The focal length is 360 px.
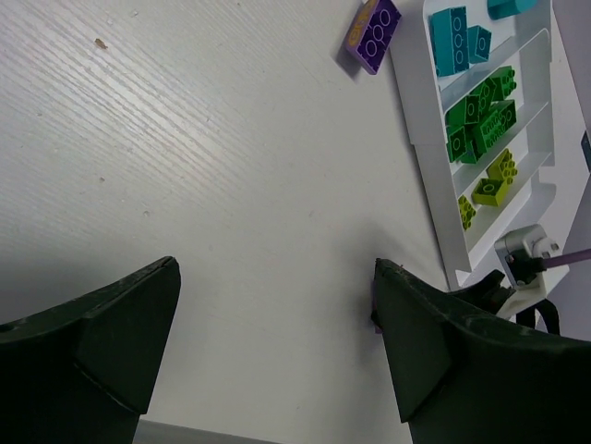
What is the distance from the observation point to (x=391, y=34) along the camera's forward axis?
322 millimetres

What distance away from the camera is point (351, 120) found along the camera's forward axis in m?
0.34

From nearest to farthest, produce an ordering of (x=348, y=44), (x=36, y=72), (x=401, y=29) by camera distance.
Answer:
1. (x=36, y=72)
2. (x=348, y=44)
3. (x=401, y=29)

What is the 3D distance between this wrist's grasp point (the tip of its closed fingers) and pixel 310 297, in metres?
0.20

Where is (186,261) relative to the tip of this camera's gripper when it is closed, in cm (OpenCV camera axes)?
(-6.9, 0.9, 11.5)

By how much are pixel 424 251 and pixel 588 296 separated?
543 millimetres

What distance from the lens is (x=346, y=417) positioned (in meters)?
0.40

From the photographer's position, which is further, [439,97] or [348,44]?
[439,97]

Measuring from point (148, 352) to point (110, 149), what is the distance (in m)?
0.15

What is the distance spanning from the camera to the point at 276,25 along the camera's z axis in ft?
0.91

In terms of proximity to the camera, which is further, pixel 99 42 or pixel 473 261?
pixel 473 261

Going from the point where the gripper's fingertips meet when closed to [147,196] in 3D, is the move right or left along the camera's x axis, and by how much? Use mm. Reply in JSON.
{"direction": "left", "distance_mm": 89}

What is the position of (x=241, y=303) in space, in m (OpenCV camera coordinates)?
(-0.039, 0.064, 0.298)

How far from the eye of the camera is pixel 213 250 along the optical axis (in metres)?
0.28

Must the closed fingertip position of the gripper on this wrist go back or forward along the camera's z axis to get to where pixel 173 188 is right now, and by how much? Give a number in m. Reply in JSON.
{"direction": "forward", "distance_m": 0.101}

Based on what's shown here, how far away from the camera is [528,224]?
556mm

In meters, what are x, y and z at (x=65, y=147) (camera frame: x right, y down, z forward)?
(-0.131, -0.045, 0.210)

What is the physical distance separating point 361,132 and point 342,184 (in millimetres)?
54

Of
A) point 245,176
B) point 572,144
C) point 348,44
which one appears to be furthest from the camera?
point 572,144

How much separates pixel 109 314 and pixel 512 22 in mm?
590

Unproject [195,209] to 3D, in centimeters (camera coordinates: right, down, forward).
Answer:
(-6.7, -1.2, 26.2)

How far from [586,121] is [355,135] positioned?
64.8 centimetres

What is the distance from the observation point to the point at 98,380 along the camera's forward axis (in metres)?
0.09

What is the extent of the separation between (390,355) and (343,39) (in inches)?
11.22

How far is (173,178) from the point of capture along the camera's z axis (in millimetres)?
250

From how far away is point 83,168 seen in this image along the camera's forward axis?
0.22m
